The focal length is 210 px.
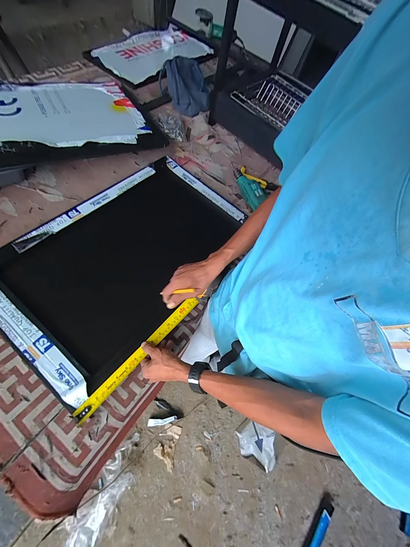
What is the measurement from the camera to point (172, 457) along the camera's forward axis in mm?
985

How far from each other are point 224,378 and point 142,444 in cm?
94.9

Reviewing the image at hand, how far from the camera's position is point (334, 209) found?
206 mm

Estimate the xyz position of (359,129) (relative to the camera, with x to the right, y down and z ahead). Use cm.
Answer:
(13.5, -12.6, 18.3)

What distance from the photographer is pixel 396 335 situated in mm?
164

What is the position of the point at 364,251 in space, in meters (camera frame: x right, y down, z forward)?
(0.139, -0.020, 0.182)

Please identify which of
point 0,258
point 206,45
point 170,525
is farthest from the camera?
point 206,45

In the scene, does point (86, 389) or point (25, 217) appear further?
point (25, 217)

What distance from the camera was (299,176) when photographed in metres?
0.255

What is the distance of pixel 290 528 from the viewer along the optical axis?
0.945 m

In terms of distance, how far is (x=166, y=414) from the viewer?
1.063 metres

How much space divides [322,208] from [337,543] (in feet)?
5.021

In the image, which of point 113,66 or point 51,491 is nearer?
point 51,491

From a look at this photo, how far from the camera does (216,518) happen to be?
36.25 inches

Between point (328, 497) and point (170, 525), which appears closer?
point (170, 525)

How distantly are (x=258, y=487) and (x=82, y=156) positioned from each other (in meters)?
1.565

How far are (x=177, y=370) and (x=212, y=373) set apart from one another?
0.078 meters

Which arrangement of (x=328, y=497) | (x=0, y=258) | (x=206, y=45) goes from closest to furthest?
(x=0, y=258) → (x=328, y=497) → (x=206, y=45)

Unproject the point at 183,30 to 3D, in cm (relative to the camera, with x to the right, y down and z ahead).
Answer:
(-12.9, -143.2, 123.6)

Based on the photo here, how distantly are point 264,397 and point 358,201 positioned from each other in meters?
0.283

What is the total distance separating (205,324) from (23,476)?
1.464 ft

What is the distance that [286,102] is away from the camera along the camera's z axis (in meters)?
0.940

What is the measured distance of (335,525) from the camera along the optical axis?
0.962 metres
